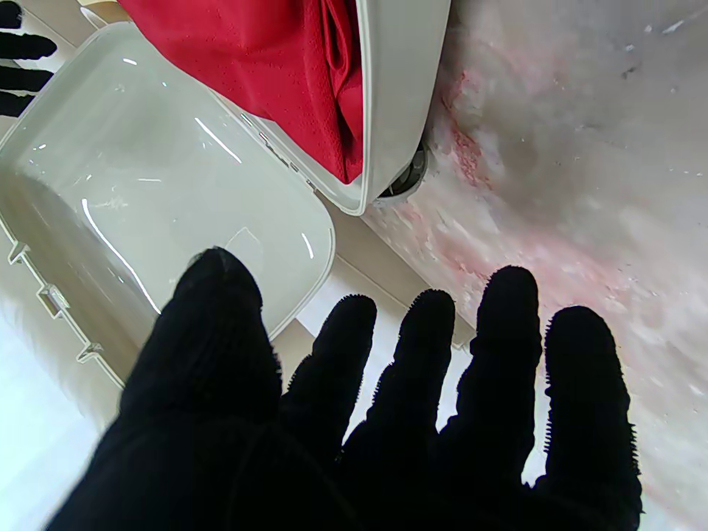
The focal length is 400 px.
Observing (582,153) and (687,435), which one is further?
(687,435)

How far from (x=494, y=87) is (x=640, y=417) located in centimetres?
24.6

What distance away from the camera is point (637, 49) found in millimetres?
132

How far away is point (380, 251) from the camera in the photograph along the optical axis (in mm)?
492

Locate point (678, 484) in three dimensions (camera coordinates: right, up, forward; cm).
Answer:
(24.1, -16.3, 30.1)

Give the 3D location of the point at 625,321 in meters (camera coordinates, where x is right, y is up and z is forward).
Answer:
(0.148, -0.031, 0.224)

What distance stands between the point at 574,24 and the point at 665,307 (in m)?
0.138

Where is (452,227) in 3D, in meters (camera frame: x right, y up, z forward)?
(0.075, 0.029, 0.311)

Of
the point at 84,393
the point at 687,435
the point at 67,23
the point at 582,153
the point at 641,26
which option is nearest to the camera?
the point at 641,26

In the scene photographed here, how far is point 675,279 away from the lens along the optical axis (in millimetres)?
181

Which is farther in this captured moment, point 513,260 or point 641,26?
point 513,260

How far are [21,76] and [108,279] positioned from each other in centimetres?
20.1

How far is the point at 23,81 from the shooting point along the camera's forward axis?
356 millimetres

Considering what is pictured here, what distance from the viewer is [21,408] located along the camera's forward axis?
45.1cm

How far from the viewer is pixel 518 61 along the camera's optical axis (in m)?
0.167

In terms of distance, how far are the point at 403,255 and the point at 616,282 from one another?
0.799ft

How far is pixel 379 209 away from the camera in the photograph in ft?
1.301

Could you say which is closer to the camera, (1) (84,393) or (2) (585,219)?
(2) (585,219)

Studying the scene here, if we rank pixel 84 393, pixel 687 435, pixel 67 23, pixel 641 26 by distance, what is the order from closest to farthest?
pixel 641 26, pixel 687 435, pixel 84 393, pixel 67 23

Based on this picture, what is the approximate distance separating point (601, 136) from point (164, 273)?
1.319ft

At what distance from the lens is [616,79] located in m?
0.143

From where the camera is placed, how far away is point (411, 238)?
15.36 inches

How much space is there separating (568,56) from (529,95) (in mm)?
25
